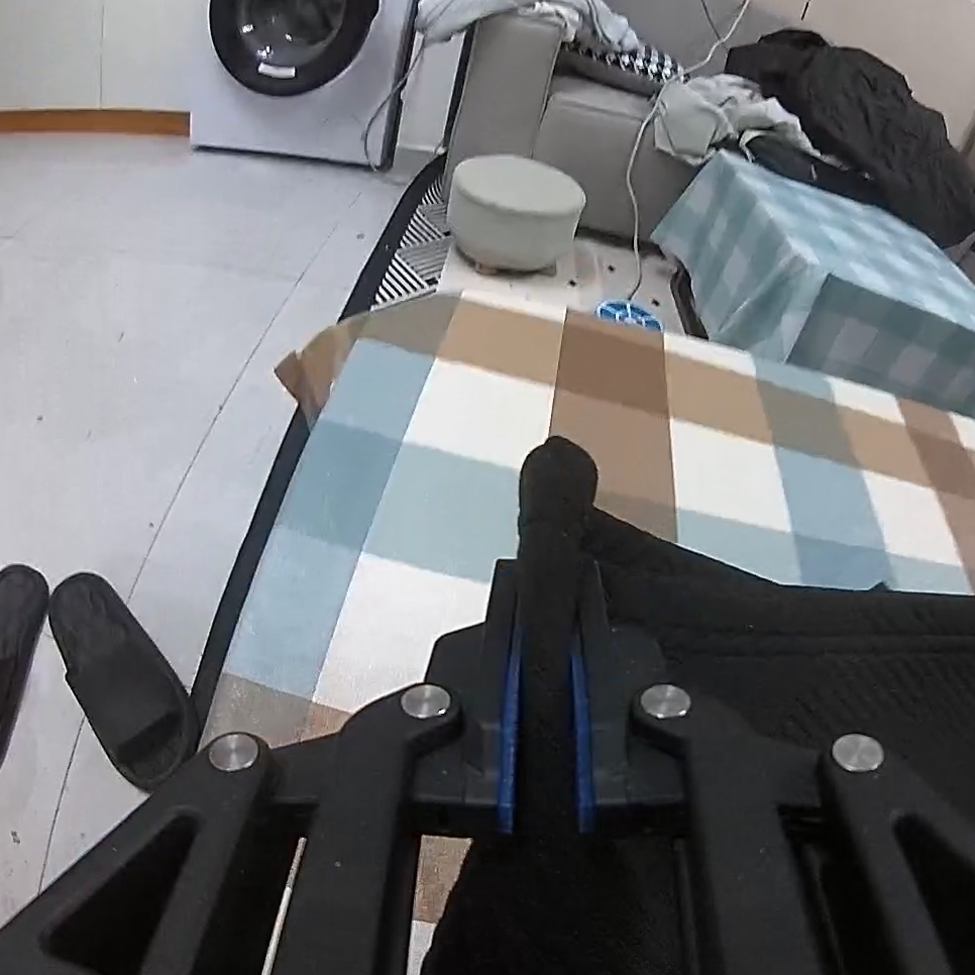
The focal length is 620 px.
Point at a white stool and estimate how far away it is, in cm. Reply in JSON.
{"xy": [514, 210], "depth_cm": 137.6}
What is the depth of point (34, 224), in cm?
128.6
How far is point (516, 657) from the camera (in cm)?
9.5
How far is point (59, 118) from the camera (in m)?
1.719
